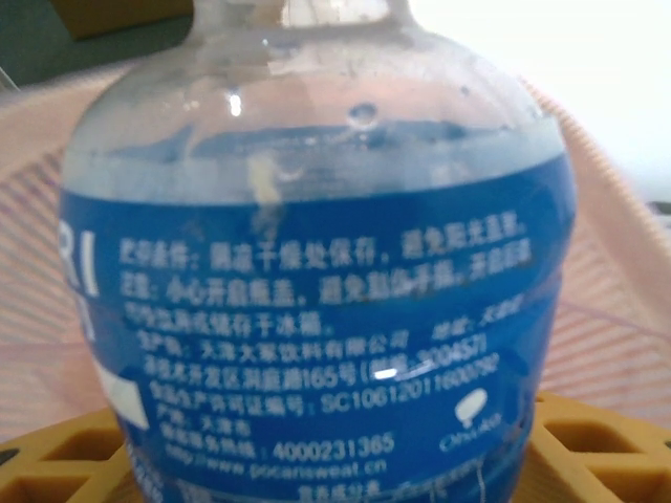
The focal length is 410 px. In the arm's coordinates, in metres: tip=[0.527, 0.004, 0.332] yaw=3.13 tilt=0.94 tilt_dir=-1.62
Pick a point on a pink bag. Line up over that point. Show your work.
Pink bag: at (620, 283)
Spot straight below the gripper: (334, 397)
Offset right in the image ≈ 0.102 m
Offset up in the image ≈ 0.044 m
Image right, in the arm's axes = (cos(yaw), sin(yaw)) = (cos(3.13), sin(3.13)) = (-1.000, 0.012)
Image up, in the arm's axes = (-sin(yaw), cos(yaw)) = (-0.012, -1.000)
Move = offset right * image right + offset up * image up = 0.102 * (-1.000, 0.012) + 0.044 * (-0.012, -1.000) = (-0.103, -0.043) m
New position = tip + move = (0.527, 0.004) + (-0.103, -0.043) = (0.424, -0.039) m
Length of the move = sqrt((-0.103)^2 + (-0.043)^2) = 0.112 m
Lined up to begin with (within 0.02 m)? 0.112 >= 0.02, so no
